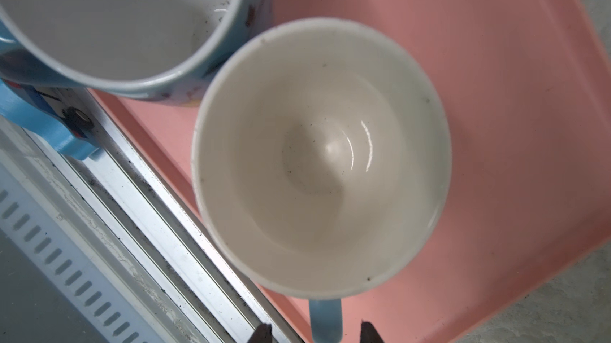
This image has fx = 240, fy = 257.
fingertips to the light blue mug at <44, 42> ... 5.1 inches
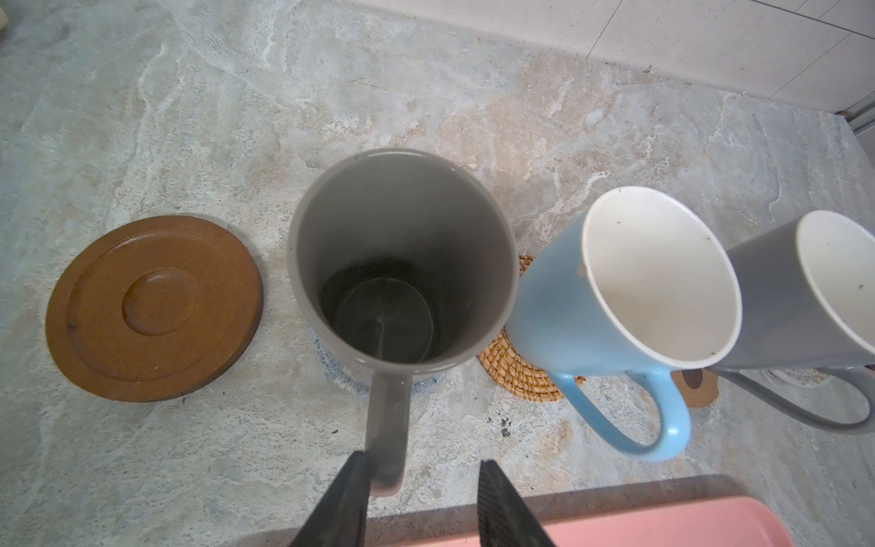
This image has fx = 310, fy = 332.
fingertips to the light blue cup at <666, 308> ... 6.1 inches
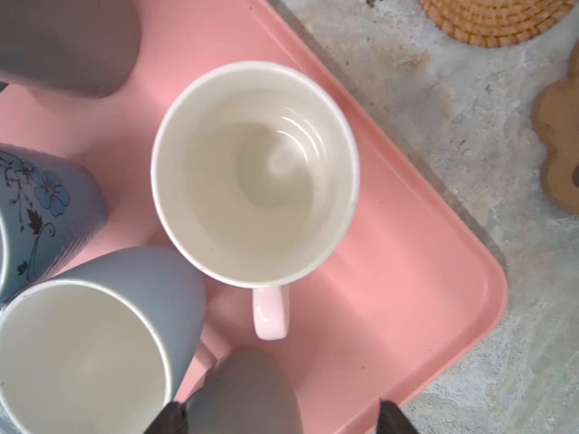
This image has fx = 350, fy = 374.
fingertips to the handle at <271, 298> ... 2.6 inches
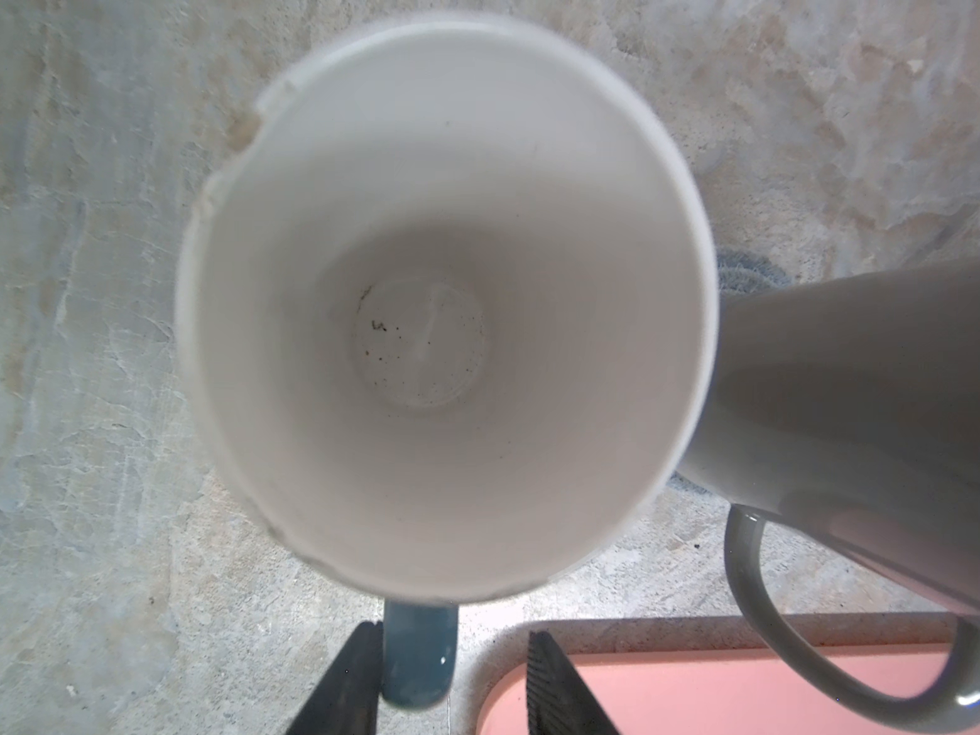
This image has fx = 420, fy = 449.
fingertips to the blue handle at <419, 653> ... 0.7 inches
